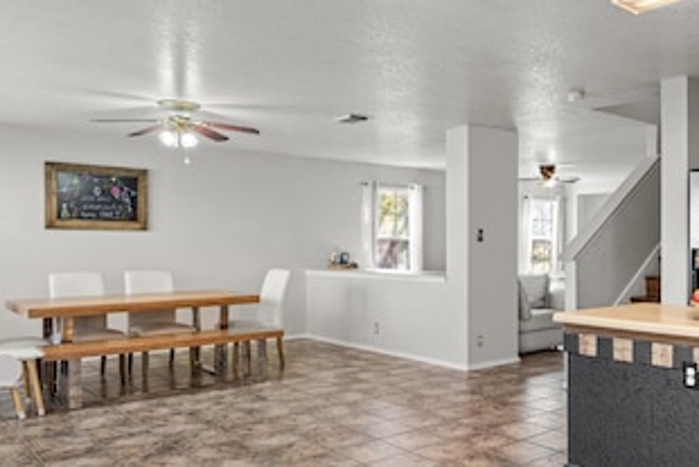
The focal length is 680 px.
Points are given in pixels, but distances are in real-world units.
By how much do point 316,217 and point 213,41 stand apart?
5.30 metres

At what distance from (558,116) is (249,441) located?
3711 mm

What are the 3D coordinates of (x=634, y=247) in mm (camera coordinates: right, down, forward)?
(2788, 132, 6276)

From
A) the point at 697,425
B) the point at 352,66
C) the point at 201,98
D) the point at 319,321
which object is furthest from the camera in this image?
the point at 319,321

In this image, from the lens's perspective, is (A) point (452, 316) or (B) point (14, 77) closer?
(B) point (14, 77)

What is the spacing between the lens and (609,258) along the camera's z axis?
6.10 m

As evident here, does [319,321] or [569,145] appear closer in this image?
[569,145]

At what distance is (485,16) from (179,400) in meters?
3.88

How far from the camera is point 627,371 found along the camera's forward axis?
281 cm

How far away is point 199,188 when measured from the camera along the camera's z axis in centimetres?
866

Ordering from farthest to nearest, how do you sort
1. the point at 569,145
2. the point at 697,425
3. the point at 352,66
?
the point at 569,145 > the point at 352,66 > the point at 697,425

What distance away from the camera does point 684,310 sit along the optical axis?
3.21 metres

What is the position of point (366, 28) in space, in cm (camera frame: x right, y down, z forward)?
(12, -113, 385)

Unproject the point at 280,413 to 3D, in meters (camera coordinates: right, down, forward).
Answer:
(-0.46, 1.31, 5.13)

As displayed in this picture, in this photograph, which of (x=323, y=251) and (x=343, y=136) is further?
(x=323, y=251)

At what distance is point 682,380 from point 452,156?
446 cm

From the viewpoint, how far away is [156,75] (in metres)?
5.22

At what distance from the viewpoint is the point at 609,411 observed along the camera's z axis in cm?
290

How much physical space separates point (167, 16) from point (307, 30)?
2.33 feet

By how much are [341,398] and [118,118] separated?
135 inches

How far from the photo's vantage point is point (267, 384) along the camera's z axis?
20.5 feet

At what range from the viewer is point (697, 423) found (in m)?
2.53

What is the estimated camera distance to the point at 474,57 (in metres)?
4.25
